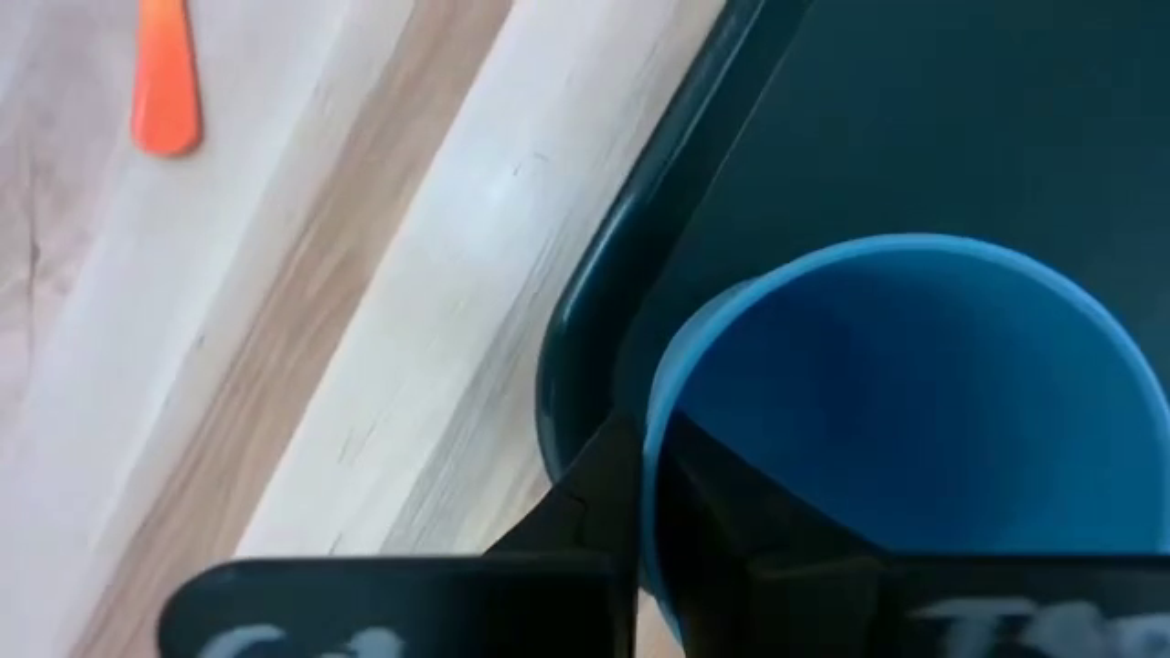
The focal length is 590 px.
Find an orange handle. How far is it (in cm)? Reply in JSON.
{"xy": [165, 119], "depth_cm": 18.4}
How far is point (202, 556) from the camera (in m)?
0.202
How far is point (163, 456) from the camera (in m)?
0.198
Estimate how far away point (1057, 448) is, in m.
0.103
